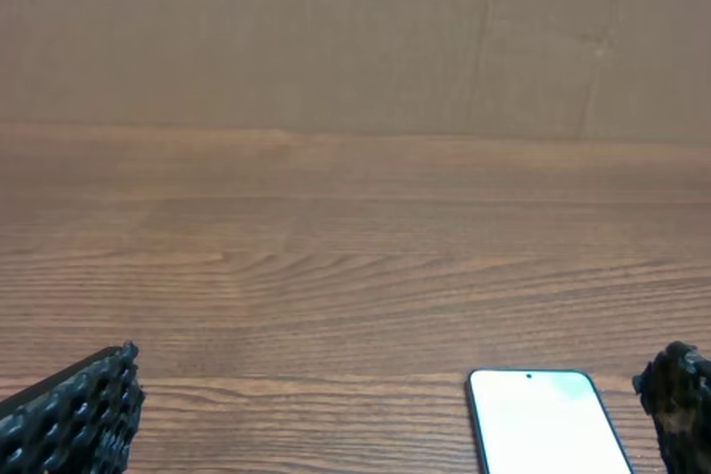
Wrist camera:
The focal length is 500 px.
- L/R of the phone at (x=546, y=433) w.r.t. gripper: right
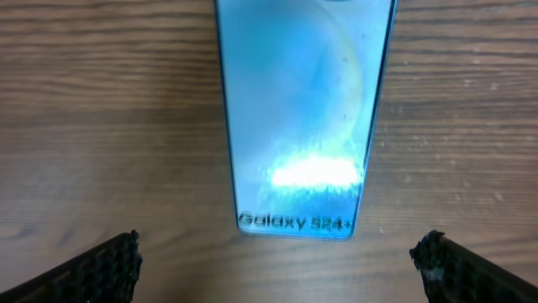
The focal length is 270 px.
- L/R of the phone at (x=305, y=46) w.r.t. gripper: right
